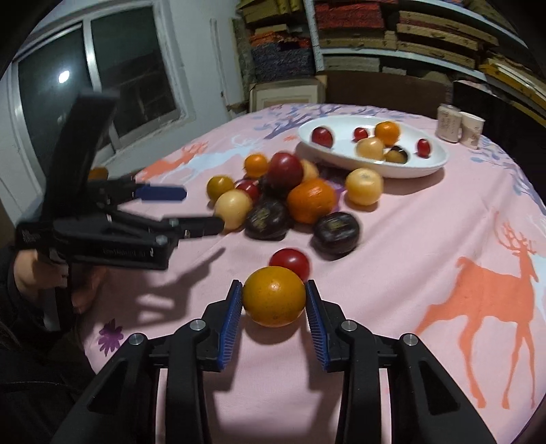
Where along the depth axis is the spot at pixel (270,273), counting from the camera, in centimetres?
11.4 cm

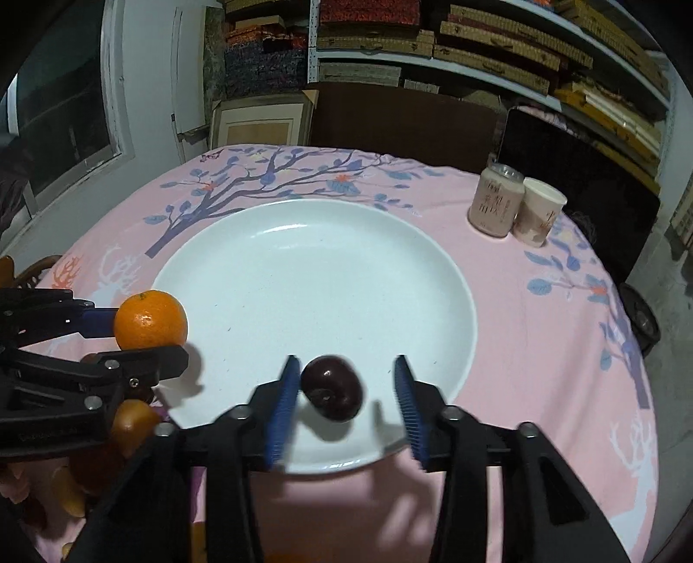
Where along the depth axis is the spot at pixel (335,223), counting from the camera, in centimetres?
27.4 cm

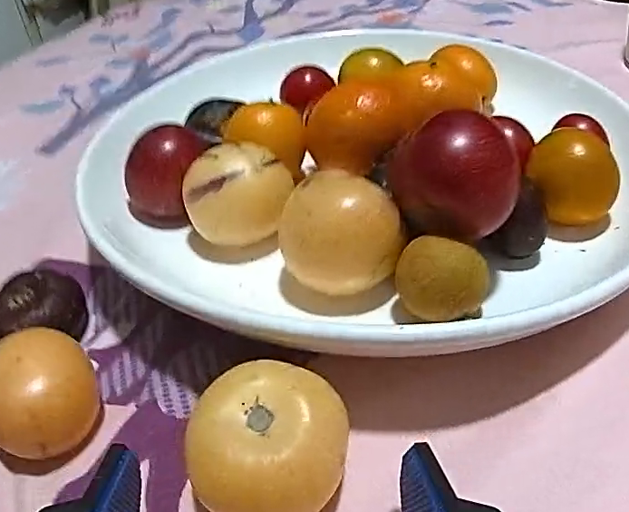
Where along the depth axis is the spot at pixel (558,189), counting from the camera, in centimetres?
19.4 cm

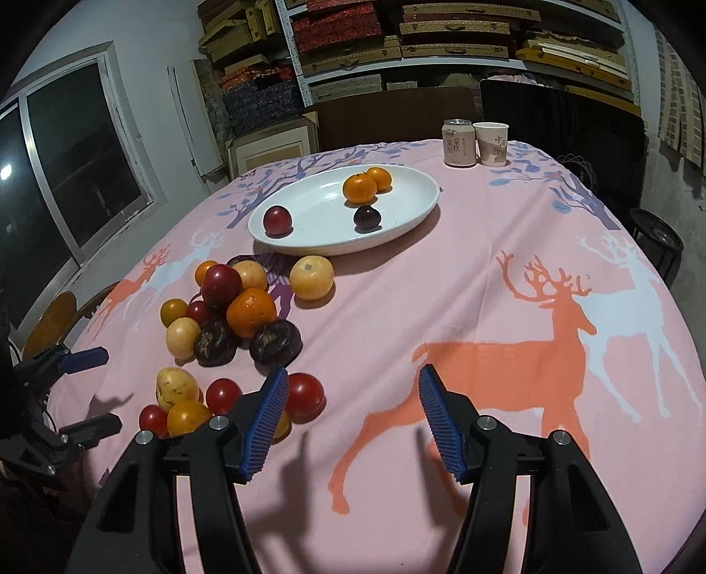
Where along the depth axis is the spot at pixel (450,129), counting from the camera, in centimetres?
40.3 cm

